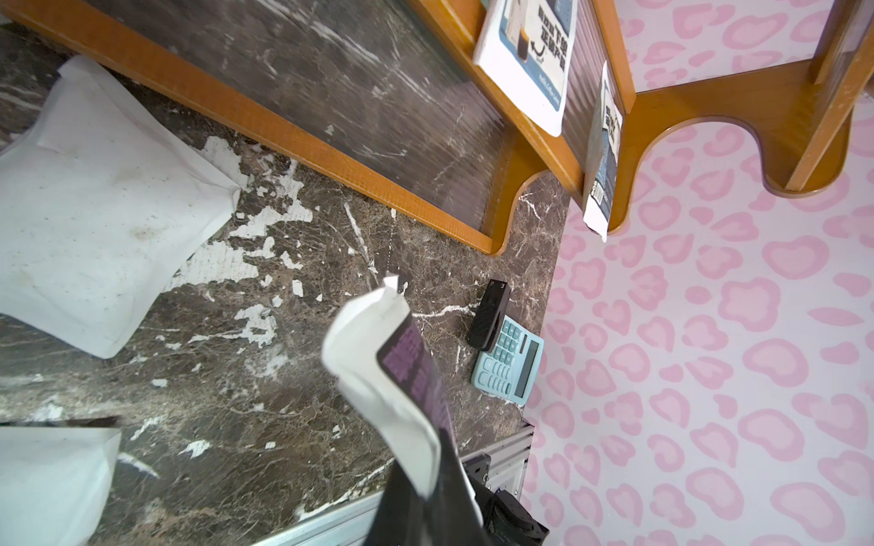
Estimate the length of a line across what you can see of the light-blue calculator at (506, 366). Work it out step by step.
True size ~ 11.8 cm
Edge pixels: (496, 395), (521, 327)
Size in the image = sqrt((521 - 496)**2 + (395 - 327)**2) = 72 px
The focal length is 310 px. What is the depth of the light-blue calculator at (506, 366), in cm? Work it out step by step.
Distance = focal length * true size / size in the image = 310 * 11.8 / 72 = 50.8 cm
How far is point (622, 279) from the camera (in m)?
0.669
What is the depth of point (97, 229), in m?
0.165
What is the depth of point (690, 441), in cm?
55.9
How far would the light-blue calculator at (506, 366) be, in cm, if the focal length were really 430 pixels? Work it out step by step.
Distance = focal length * true size / size in the image = 430 * 11.8 / 72 = 70.5 cm
